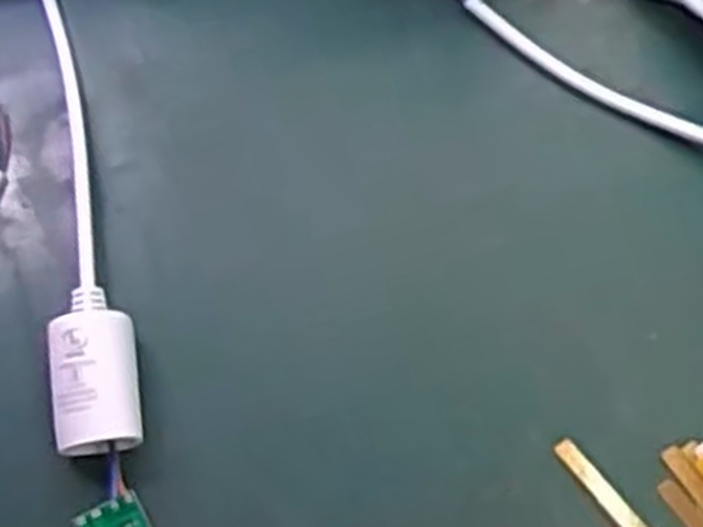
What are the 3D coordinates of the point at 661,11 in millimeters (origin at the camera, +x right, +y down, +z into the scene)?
(114, -93, 426)

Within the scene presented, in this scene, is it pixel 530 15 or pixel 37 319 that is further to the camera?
pixel 530 15

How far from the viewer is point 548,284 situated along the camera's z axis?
1.274ft

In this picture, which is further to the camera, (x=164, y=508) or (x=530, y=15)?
(x=530, y=15)

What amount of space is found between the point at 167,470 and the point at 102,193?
0.101 metres

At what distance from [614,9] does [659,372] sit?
0.140m

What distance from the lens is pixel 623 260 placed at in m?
0.392

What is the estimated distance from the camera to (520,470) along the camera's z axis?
0.370m

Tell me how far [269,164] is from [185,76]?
0.155 ft

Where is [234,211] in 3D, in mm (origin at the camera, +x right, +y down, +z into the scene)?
(-42, -18, 390)

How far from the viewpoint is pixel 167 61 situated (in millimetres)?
410

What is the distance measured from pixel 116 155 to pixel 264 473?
12.5 centimetres

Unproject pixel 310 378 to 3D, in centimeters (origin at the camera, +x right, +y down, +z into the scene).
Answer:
(-1.4, 4.0, 37.7)

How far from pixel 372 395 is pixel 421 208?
69mm

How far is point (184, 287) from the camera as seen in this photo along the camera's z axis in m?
0.381

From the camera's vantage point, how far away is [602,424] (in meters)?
0.374

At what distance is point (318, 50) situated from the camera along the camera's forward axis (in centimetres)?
41.5

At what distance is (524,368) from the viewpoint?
380 millimetres

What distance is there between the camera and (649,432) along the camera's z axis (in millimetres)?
374

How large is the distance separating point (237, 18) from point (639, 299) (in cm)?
17.9

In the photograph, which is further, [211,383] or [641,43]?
[641,43]
